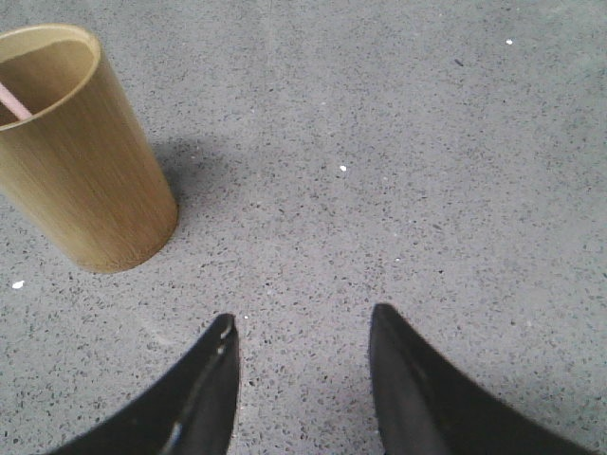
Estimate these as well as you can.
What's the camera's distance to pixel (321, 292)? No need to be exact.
11 inches
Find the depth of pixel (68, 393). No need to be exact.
10 inches
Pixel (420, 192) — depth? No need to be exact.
13 inches
